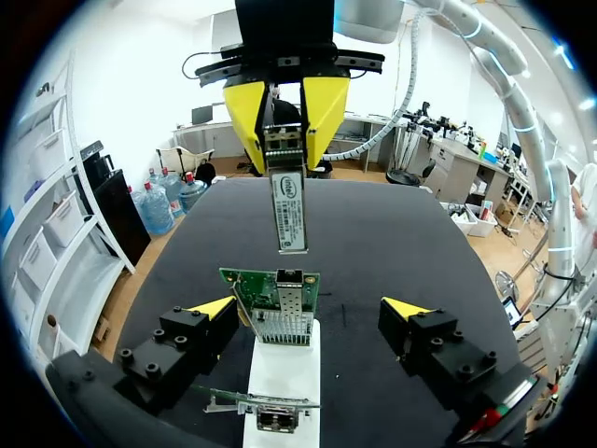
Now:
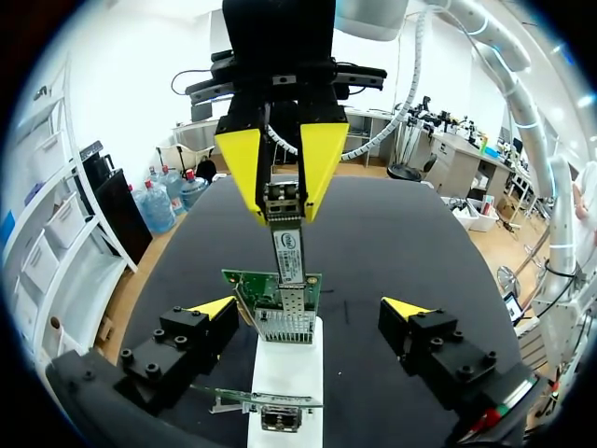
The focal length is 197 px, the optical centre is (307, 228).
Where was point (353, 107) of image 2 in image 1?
[353, 113]
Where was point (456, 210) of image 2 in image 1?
[455, 215]
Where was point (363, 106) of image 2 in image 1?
[363, 112]
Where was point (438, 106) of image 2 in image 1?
[437, 112]
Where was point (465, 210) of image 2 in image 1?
[464, 215]
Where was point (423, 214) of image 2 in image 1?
[421, 218]
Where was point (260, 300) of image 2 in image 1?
[257, 300]
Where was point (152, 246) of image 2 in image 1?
[150, 248]
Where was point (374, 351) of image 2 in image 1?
[372, 353]
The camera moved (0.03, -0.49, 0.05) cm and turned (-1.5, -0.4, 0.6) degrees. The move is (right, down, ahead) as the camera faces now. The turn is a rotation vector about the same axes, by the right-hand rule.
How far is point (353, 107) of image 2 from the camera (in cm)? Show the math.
In image 1: (353, 113)
Lens distortion: too large to triangulate
Depth ≈ 218.5 cm
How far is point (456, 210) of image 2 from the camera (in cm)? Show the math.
In image 1: (455, 215)
Lens distortion: too large to triangulate
Depth ≈ 144.3 cm
